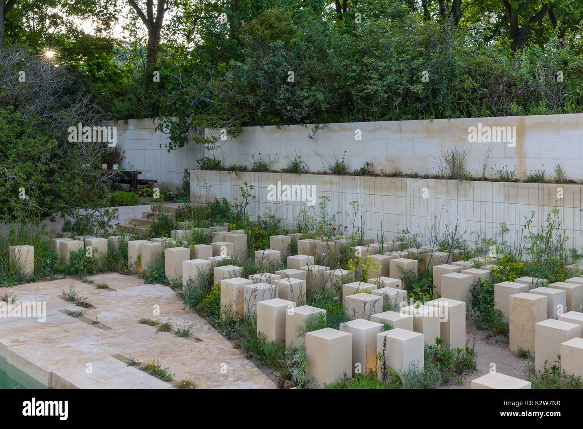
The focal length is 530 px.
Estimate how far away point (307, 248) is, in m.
7.953
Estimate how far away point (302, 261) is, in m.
6.953
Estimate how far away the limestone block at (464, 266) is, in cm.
657.4
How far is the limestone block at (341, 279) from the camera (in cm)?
632.4
